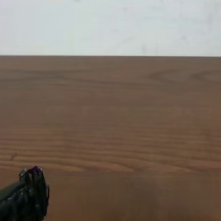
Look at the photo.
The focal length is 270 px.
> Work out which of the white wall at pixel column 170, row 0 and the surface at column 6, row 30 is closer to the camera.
the white wall at pixel column 170, row 0
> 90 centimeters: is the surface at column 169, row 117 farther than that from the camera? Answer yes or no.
no
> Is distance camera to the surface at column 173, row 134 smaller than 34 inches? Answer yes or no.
yes
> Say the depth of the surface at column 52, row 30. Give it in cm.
63.1 centimeters
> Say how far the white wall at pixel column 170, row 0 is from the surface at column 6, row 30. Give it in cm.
37.4 centimeters
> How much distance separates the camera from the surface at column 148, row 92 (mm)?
475 millimeters
